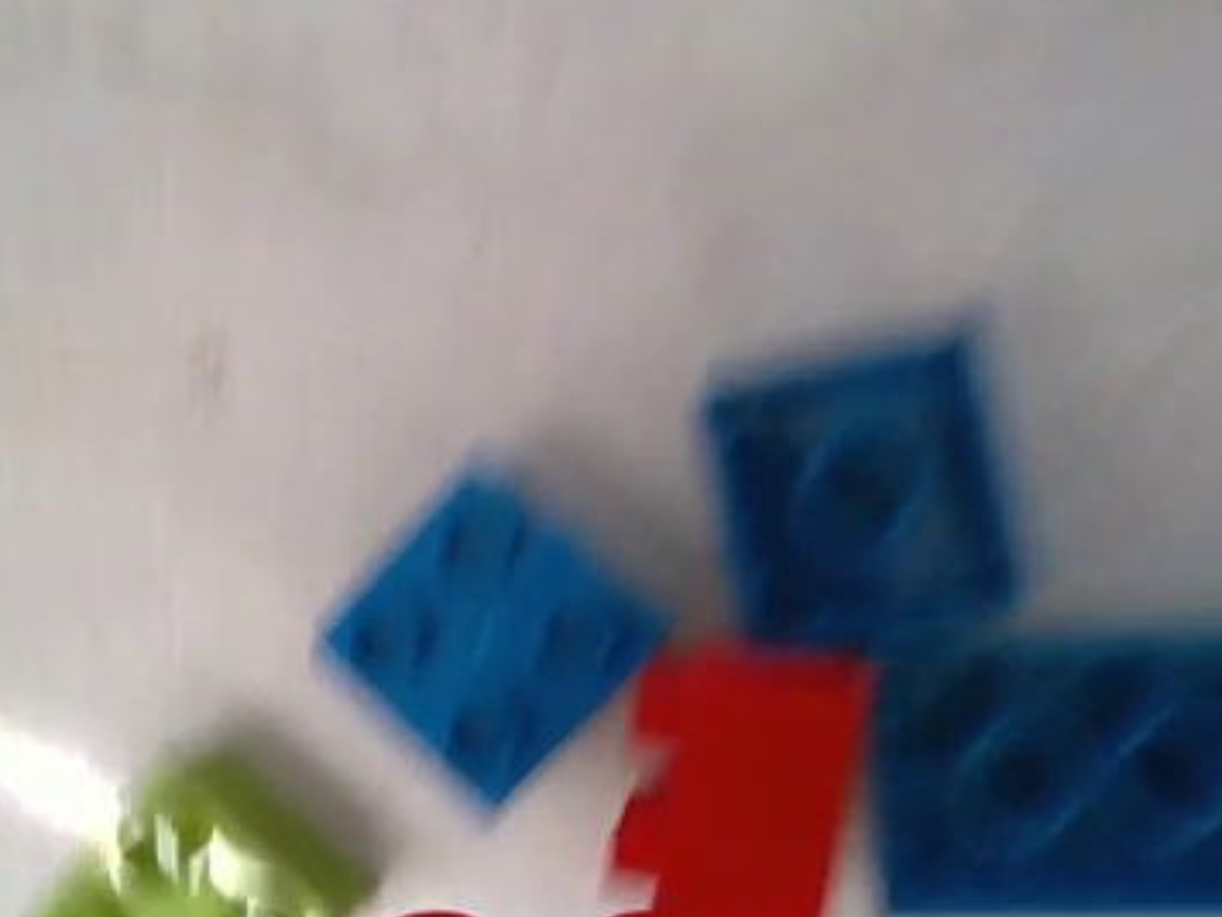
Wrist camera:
If this photo were flipped upside down, would the studs-up blue brick at (489, 633) appear above the studs-up green brick at (221, 894)?

no

Moving rightward in the image from the studs-up blue brick at (489, 633), is the gripper heading toward or away from the studs-up green brick at (221, 894)?

away from

If I want to set a napkin beside the studs-up green brick at (221, 894) on the side facing the studs-up blue brick at (489, 633), which side of the studs-up green brick at (221, 894) is that in the image, right or left?

right

If you slide a sheet of paper down over the printed photo from its top edge, which of the studs-up blue brick at (489, 633) or the studs-up green brick at (221, 894) gets hidden first?

the studs-up blue brick

